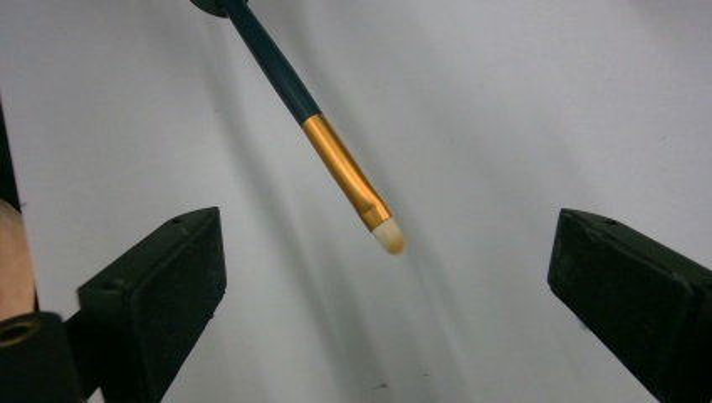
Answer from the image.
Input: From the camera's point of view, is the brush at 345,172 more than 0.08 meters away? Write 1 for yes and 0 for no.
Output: 1
